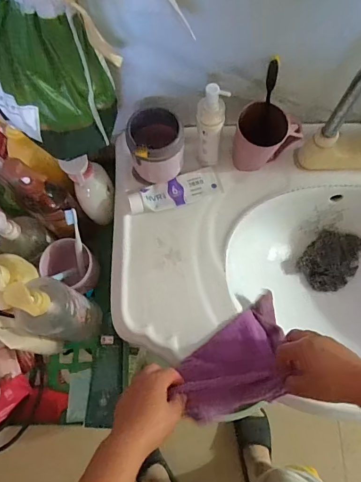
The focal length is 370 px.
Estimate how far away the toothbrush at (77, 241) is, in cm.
62.8
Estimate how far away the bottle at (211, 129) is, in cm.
59.5
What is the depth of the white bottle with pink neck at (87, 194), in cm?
61.1
